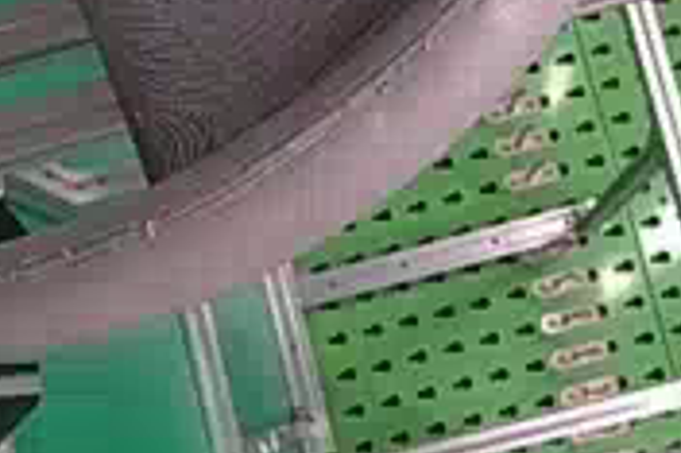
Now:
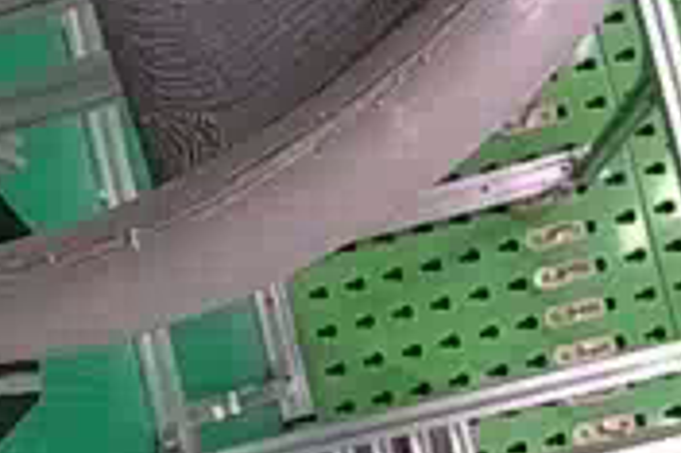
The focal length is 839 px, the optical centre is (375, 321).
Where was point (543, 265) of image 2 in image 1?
[549, 311]
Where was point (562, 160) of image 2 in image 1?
[566, 214]
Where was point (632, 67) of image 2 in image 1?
[628, 129]
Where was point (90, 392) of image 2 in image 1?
[168, 427]
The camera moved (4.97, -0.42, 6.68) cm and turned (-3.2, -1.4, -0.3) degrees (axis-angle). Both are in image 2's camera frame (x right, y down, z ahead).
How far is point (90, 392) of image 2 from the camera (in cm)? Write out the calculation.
In image 1: (168, 427)
Lens distortion: small
With the camera's turn undone = (168, 427) rotated by (3.2, 1.4, 0.3) degrees = (190, 378)
Parallax in x = 190 − 90 = 100 px
Pixels from centre = 190 − 375 = -185 px
Depth = (focal length × move right − pixels from centre × move ahead) / parallax = (839 × 4.97 − (-185) × 6.68) / 100 = (4169.83 − (-1235.8)) / 100 = 5405.63 / 100 = 54.1 cm
